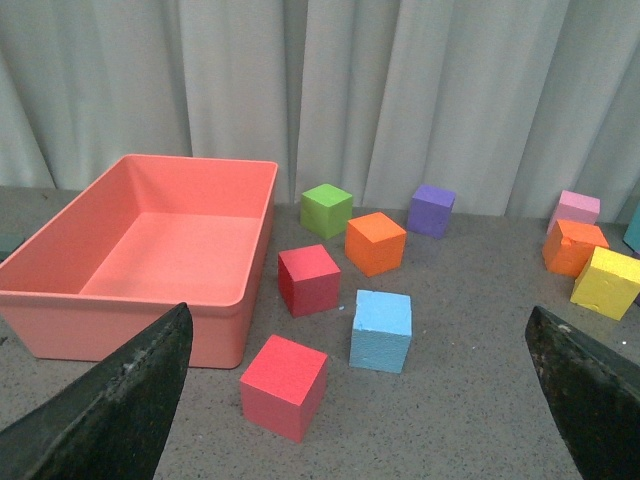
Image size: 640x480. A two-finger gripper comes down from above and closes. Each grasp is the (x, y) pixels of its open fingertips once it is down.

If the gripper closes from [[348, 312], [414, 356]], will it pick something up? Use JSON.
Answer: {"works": true}

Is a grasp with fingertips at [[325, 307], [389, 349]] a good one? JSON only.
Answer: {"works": false, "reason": "finger_hits_object"}

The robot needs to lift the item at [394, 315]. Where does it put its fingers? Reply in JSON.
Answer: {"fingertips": [[343, 325], [416, 336]]}

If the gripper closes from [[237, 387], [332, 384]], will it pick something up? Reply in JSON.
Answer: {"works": true}

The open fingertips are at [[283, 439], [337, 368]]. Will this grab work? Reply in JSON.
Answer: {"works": true}

